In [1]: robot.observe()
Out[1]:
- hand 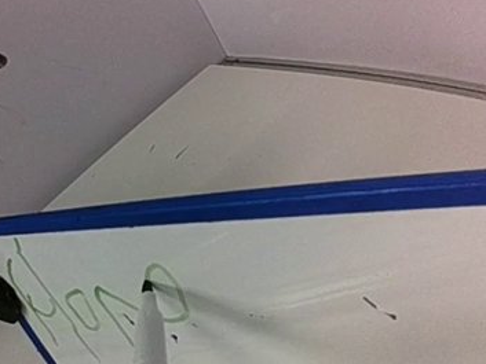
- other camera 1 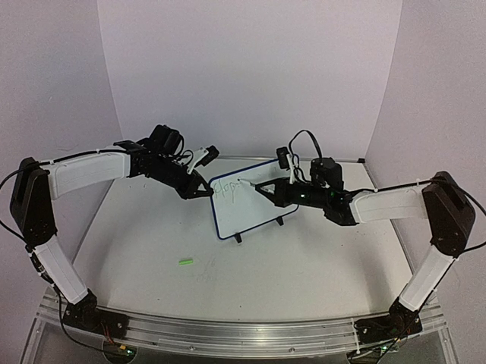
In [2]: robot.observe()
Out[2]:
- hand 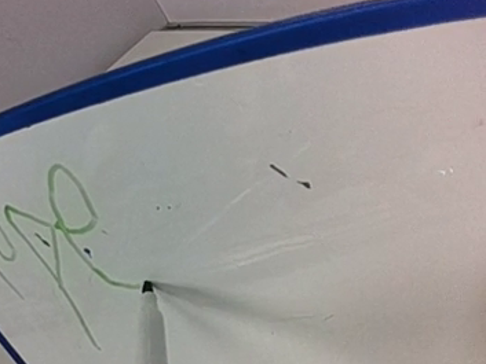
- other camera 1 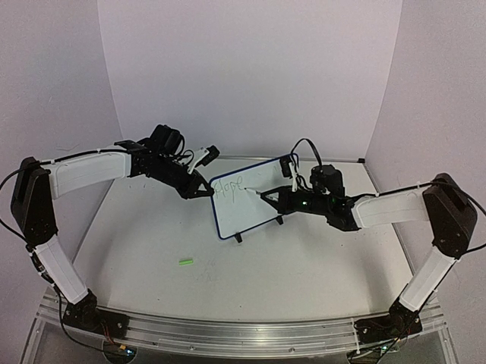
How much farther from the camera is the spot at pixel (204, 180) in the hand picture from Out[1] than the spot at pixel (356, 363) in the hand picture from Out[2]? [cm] 39.7 centimetres
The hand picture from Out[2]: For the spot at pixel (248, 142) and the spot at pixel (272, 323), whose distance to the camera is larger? The spot at pixel (272, 323)
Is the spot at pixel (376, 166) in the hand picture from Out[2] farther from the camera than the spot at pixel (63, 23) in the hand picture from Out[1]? No
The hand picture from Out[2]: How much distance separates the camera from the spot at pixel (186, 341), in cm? 15.0 centimetres
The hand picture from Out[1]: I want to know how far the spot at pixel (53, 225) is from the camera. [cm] 14.4 centimetres
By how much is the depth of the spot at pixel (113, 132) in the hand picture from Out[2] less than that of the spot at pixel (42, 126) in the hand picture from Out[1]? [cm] 52.5 centimetres
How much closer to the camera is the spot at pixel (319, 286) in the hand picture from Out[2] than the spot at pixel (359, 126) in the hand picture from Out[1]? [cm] 37.6 centimetres
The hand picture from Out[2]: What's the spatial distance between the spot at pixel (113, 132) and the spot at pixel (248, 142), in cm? 3.3 centimetres
